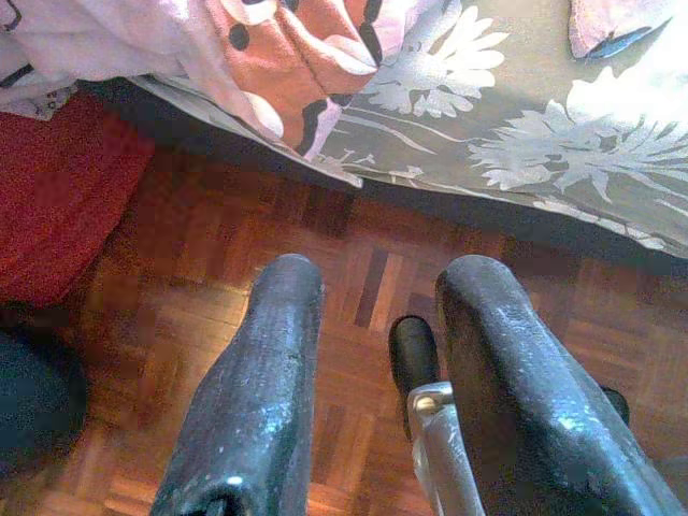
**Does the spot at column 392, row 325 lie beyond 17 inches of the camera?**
yes

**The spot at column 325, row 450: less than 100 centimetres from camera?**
yes

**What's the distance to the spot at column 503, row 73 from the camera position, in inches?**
About 10.3 inches from the camera.

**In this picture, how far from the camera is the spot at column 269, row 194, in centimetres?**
Maybe 70.2 centimetres.

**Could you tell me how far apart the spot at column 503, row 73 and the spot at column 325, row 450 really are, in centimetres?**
It's about 59.4 centimetres.

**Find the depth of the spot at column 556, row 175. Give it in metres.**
It's roughly 0.361 metres from the lens.

